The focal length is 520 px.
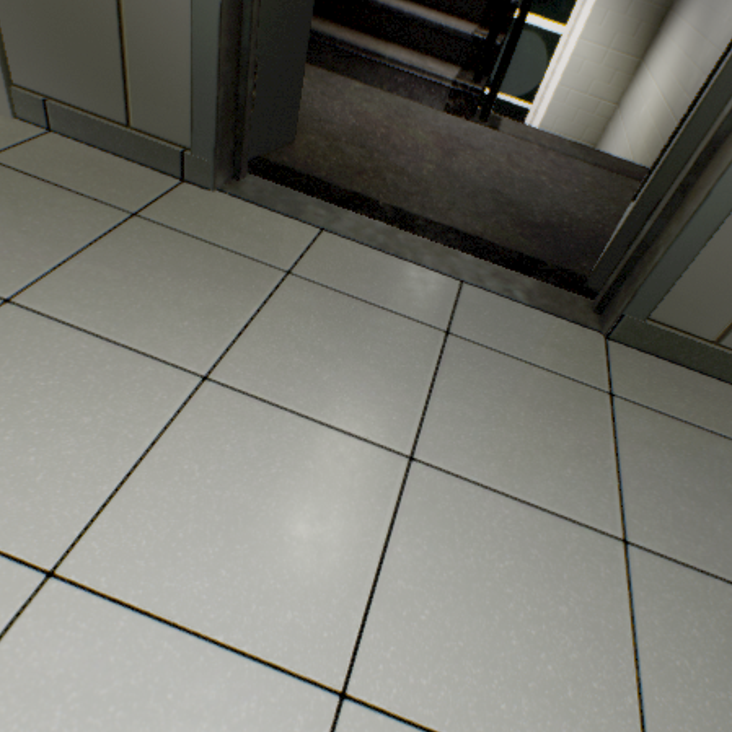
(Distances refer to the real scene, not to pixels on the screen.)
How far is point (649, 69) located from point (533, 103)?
1.52m

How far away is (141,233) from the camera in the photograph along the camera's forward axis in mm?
1523

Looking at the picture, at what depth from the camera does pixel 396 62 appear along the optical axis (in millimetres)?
2935

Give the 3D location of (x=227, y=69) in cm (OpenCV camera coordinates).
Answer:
(-41, -88, 159)

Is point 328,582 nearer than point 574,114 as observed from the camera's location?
Yes

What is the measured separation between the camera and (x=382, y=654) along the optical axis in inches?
33.2

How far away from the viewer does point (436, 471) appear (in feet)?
3.77

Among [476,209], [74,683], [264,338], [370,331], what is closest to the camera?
[74,683]

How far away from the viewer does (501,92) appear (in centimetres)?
708

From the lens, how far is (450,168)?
2.45 metres

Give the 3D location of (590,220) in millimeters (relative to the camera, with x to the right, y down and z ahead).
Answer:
(1016, -650, 2405)

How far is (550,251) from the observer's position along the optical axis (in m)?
2.08

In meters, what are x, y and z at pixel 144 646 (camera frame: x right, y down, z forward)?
(-0.34, 0.43, 0.77)

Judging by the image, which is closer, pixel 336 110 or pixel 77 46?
pixel 77 46

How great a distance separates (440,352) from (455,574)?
0.65 m

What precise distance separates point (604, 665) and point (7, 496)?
1.09m

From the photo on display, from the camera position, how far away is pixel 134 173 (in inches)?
69.1

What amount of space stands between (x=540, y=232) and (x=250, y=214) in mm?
1187

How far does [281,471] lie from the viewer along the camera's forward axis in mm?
1052

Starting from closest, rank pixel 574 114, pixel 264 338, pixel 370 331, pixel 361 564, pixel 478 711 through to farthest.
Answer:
pixel 478 711, pixel 361 564, pixel 264 338, pixel 370 331, pixel 574 114

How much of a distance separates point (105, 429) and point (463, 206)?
1.68 metres

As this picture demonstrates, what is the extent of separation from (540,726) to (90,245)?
4.94 ft

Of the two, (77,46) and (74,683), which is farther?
(77,46)
